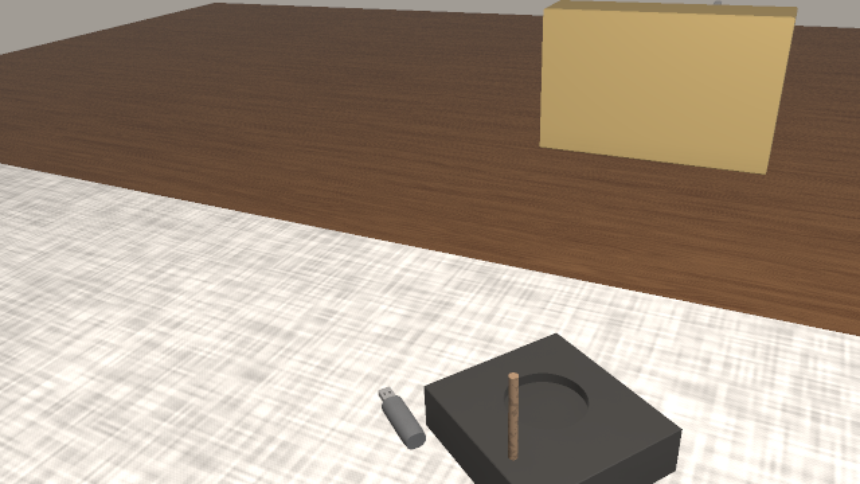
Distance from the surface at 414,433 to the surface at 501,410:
5.3 centimetres
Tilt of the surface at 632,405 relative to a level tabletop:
0°
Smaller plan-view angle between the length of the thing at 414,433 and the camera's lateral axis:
64°
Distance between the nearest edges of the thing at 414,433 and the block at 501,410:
0.6 centimetres
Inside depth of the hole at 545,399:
0.6 centimetres
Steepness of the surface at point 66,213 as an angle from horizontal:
0°
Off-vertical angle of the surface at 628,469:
0°
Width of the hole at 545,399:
4.8 centimetres
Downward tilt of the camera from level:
28°
